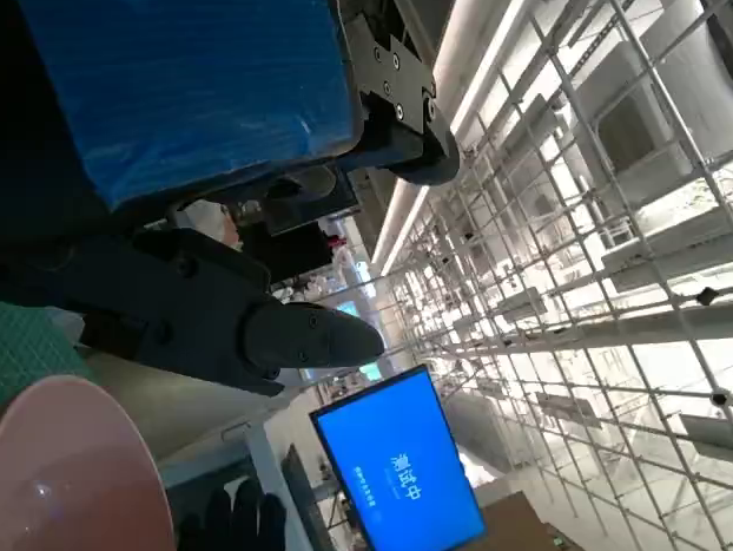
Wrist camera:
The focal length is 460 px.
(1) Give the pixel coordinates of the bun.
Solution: not in this picture
(2) So how far away from us is point 7,322 in this picture? I need it in centimetres. Digits only.
Solution: 38.9
(3) Compute the depth of the blue display screen in camera coordinates. I need it in centimetres. Digits only.
Solution: 118.2
(4) For this image, determine the depth of point 354,481. I need it in centimetres. Digits only.
Solution: 115.0
